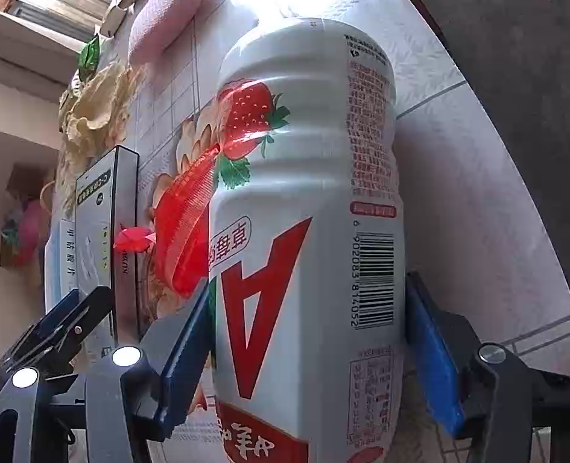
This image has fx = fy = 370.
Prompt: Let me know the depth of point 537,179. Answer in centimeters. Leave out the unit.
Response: 48.6

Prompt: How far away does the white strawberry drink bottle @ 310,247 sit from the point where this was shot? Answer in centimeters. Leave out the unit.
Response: 9.0

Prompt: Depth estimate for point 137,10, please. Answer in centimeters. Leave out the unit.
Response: 44.3

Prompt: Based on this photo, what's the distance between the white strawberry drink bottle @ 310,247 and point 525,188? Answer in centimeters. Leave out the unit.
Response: 7.5

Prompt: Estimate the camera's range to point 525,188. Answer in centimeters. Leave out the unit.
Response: 10.3

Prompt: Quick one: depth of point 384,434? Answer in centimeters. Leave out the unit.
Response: 9.6

